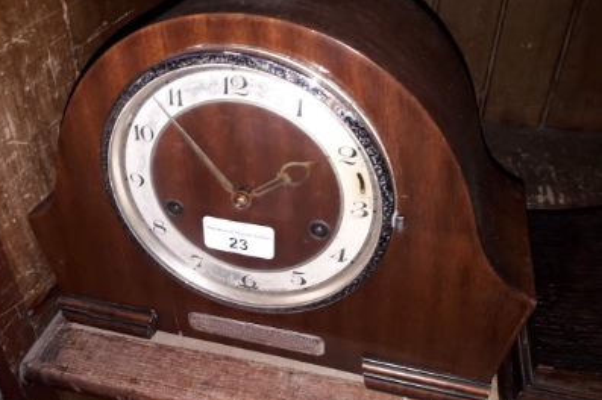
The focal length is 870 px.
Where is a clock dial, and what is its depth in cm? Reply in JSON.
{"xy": [250, 179], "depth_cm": 46.1}
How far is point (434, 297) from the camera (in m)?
0.470
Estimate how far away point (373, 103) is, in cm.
41.3
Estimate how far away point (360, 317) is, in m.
0.494
